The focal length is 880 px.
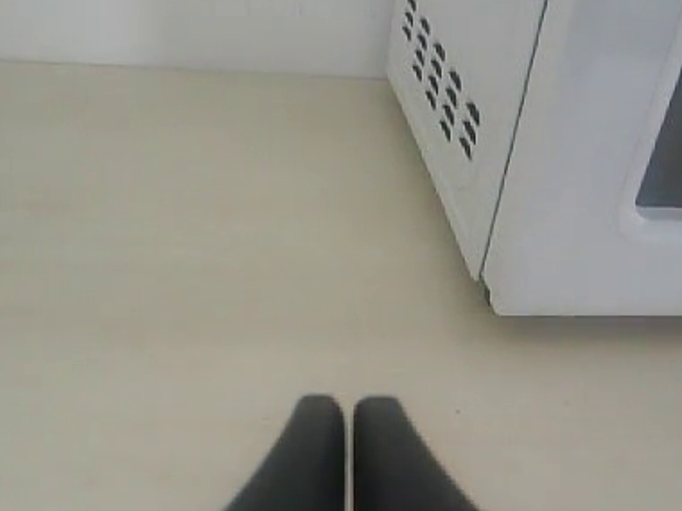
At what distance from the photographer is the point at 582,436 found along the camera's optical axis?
381 millimetres

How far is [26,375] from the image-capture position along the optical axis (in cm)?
38.6

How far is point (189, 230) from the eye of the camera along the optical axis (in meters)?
0.494

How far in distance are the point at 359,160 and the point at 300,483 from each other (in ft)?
1.641

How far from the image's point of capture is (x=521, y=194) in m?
0.399

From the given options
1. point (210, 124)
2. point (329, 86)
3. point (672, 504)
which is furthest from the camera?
point (329, 86)

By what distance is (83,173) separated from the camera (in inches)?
21.15

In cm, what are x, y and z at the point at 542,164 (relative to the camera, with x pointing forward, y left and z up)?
(38.1, -8.7, 4.0)

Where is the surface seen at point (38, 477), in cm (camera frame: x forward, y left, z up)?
(33.9, 11.5, -8.5)

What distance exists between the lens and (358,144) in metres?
0.601

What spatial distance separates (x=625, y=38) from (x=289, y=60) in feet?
1.242

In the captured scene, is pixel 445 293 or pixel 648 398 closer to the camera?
pixel 648 398

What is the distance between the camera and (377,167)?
57.6cm

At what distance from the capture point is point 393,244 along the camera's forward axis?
49.9cm

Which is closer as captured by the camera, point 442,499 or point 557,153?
point 442,499

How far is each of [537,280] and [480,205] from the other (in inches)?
2.28

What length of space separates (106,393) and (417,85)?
30.3 cm

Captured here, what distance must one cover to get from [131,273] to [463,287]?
0.568ft

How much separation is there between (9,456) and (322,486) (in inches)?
11.53

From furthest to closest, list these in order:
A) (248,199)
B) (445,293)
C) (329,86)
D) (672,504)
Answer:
1. (329,86)
2. (248,199)
3. (445,293)
4. (672,504)

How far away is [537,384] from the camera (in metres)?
0.407

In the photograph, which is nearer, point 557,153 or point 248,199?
point 557,153

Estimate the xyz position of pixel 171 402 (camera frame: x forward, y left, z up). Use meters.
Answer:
(0.378, 0.072, -0.063)
